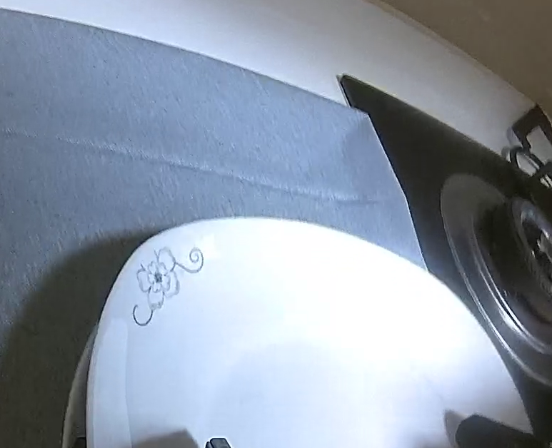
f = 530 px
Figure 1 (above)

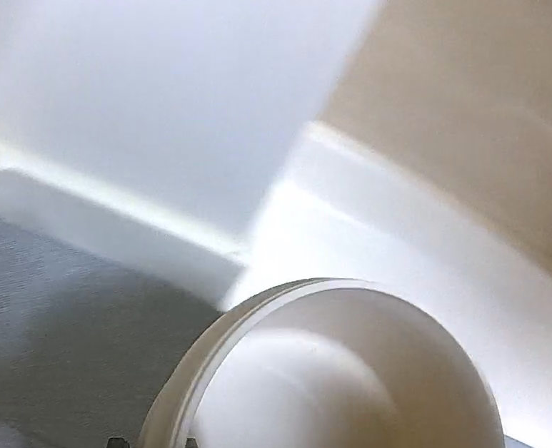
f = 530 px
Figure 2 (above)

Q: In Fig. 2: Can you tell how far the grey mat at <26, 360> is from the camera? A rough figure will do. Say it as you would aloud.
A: Twenty-two centimetres.
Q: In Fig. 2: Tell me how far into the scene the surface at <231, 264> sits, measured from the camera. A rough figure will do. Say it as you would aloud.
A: Twenty-seven centimetres.
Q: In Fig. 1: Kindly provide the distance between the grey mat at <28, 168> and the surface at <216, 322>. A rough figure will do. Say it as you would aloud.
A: Twelve centimetres.
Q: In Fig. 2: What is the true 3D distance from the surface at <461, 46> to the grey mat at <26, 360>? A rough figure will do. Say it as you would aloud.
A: Thirty-one centimetres.
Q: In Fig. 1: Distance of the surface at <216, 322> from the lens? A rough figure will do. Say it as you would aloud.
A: Twenty centimetres.
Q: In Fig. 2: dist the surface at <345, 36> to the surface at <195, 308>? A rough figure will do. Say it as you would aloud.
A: Sixteen centimetres.
